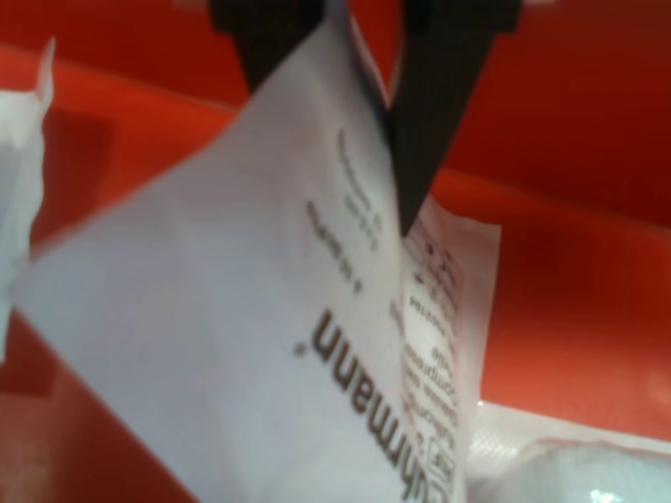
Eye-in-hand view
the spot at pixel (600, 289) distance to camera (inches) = 5.0
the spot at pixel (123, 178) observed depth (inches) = 5.6
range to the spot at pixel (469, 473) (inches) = 4.3
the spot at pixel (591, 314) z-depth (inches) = 4.9
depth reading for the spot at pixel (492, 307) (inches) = 4.9
